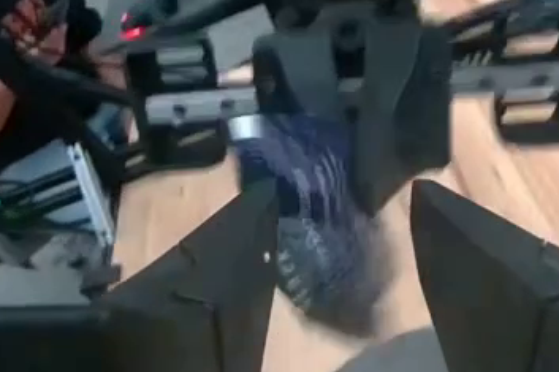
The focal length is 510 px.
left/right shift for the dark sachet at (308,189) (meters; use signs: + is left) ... 0.008
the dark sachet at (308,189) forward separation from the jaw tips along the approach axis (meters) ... 0.024
